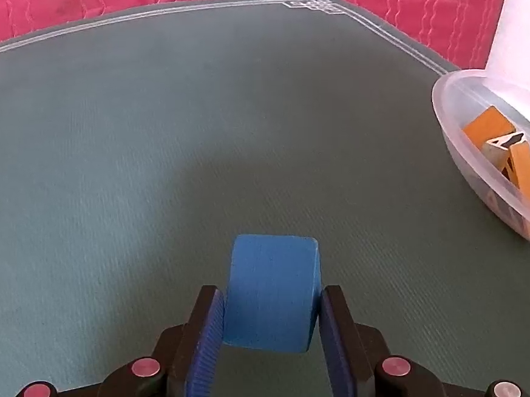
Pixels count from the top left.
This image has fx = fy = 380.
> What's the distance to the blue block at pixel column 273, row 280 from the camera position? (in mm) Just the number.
118
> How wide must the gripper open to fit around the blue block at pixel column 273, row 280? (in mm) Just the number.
30
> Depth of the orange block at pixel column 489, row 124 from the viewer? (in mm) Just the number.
254
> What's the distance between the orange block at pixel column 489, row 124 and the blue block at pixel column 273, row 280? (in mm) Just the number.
232
